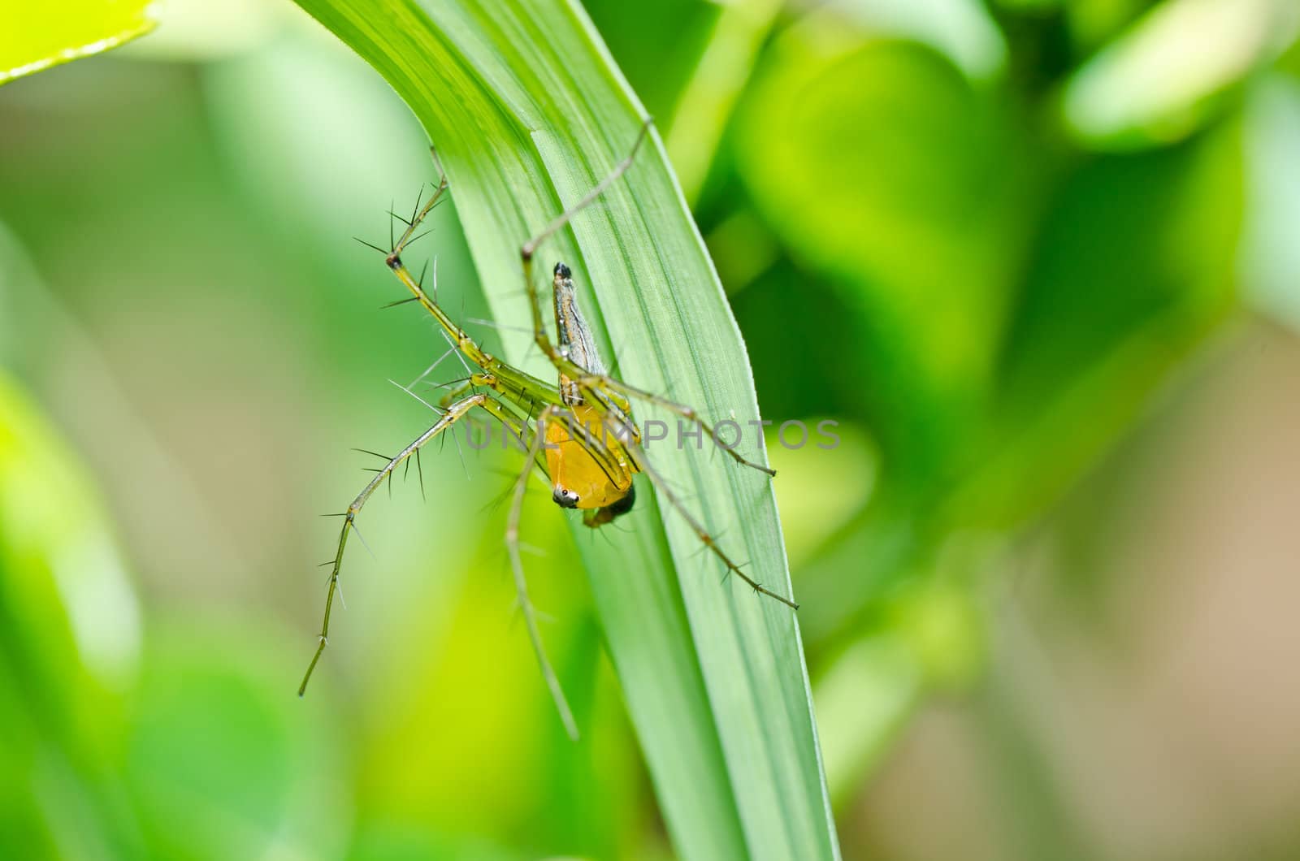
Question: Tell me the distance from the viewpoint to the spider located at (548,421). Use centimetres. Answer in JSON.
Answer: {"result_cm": 5.4}

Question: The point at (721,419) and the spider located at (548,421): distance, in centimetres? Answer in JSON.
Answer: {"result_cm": 1.0}

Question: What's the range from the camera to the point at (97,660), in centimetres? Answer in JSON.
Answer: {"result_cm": 8.0}

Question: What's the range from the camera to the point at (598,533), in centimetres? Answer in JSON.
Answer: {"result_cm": 5.6}

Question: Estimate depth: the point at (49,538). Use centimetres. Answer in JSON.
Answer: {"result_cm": 7.8}

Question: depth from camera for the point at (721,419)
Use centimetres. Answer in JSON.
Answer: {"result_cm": 4.7}

